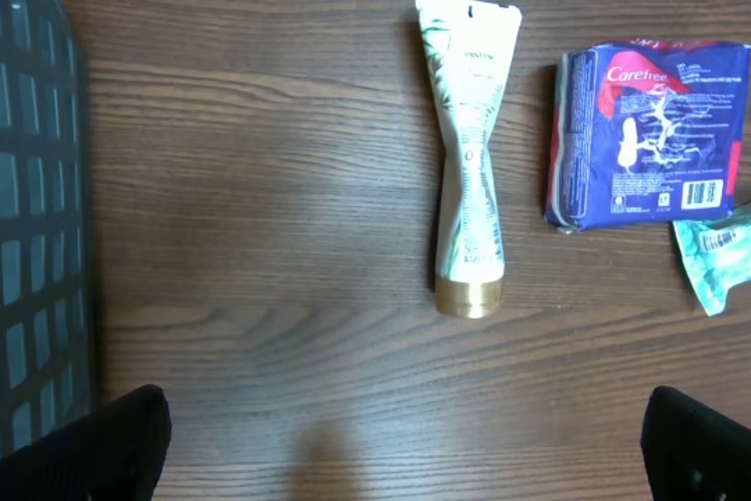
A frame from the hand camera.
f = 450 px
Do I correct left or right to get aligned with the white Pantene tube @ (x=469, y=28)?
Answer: right
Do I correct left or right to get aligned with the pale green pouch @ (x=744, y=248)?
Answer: right
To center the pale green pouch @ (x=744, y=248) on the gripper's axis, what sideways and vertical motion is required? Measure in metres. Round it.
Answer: right by 0.28 and down by 0.08
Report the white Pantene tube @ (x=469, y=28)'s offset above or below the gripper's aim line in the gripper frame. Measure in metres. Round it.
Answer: up by 0.07
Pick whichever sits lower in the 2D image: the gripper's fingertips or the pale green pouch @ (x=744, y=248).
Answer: the gripper's fingertips
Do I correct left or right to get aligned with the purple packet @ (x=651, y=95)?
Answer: right
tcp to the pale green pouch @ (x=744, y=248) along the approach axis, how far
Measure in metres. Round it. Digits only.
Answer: 0.25
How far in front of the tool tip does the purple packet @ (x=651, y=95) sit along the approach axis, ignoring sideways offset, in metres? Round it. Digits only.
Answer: 0.23
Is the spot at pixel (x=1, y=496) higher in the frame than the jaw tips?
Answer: no
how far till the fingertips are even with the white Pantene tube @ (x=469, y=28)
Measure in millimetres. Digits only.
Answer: 249
